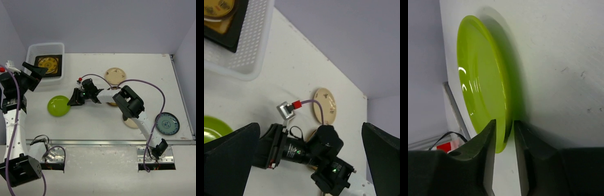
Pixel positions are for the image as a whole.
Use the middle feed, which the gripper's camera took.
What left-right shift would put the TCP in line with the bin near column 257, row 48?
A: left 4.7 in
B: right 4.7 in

A

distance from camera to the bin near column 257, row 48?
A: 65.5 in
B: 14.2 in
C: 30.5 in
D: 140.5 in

B

